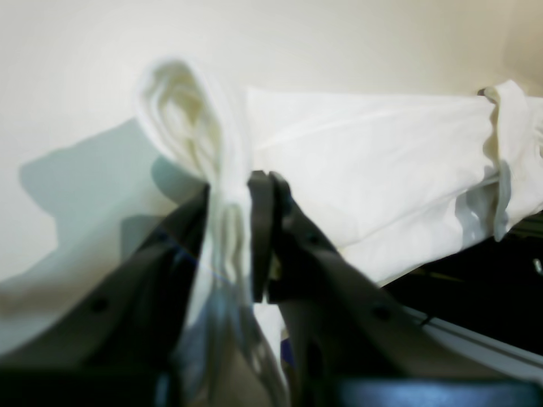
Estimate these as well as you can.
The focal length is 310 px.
the point at <24, 83> observed depth (cm) = 11.1
the point at <113, 134> depth (from camera) (cm) = 13.4
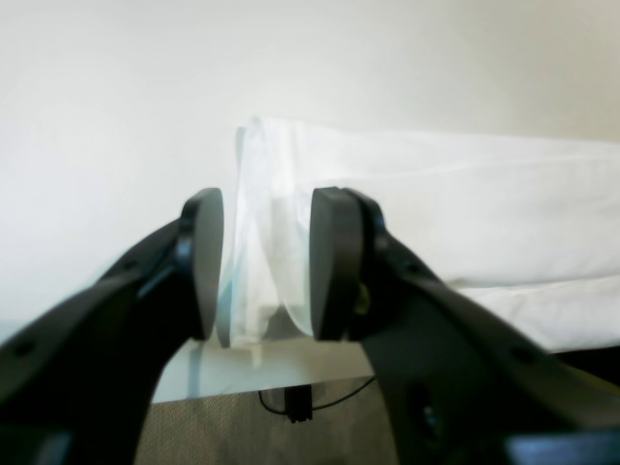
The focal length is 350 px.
the point at <434, 156> observed depth (cm) = 23.2
the point at <241, 348> depth (from camera) (cm) = 19.1
